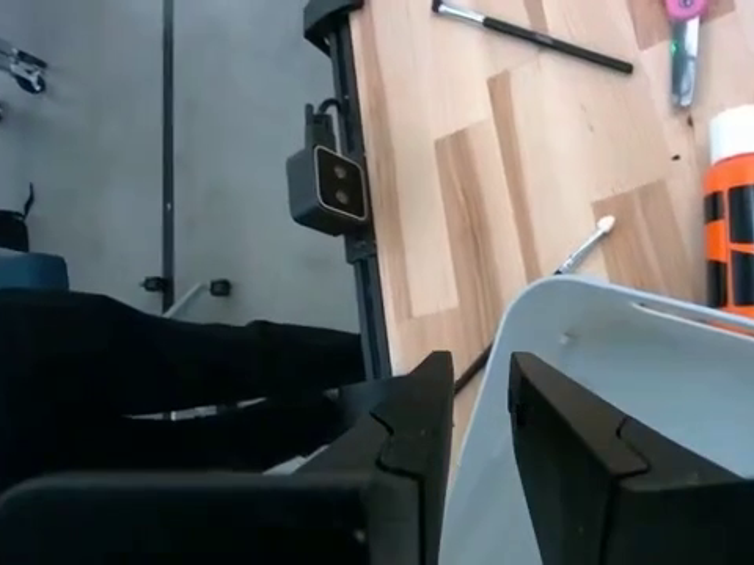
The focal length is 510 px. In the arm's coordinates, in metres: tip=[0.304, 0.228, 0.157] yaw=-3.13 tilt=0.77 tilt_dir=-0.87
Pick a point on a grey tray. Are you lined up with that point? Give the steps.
Grey tray: at (717, 424)
Going straight down, the gripper lands at: (634, 385)
Offset right in the image ≈ 0.034 m
Offset up in the image ≈ -0.017 m
Image right, in the arm's axes = (cos(yaw), sin(yaw)) = (cos(-3.13), sin(-3.13)) = (-1.000, -0.012)
Image up, in the arm's axes = (-sin(yaw), cos(yaw)) = (0.012, -1.000)
Move = offset right × image right + offset up × image up = 0.034 × (-1.000, -0.012) + (-0.017) × (0.012, -1.000) = (-0.034, 0.017) m
Target = tip + move = (0.304, 0.228) + (-0.034, 0.017) = (0.270, 0.245) m
Length of the move = √((-0.034)² + 0.017²) = 0.038 m
Lined up (within 0.02 m)? 0.038 ≥ 0.02, so no
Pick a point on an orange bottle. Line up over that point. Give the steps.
Orange bottle: at (748, 204)
Going straight down, the gripper lands at: (634, 385)
Offset right in the image ≈ 0.056 m
Offset up in the image ≈ 0.071 m
Image right, in the arm's axes = (cos(yaw), sin(yaw)) = (cos(-3.13), sin(-3.13)) = (-1.000, -0.012)
Image up, in the arm's axes = (-sin(yaw), cos(yaw)) = (0.012, -1.000)
Move = offset right × image right + offset up × image up = 0.056 × (-1.000, -0.012) + 0.071 × (0.012, -1.000) = (-0.055, -0.072) m
Target = tip + move = (0.304, 0.228) + (-0.055, -0.072) = (0.249, 0.156) m
Length of the move = √((-0.055)² + (-0.072)²) = 0.091 m
Lined up before the move (within 0.02 m)? 0.091 ≥ 0.02, so no
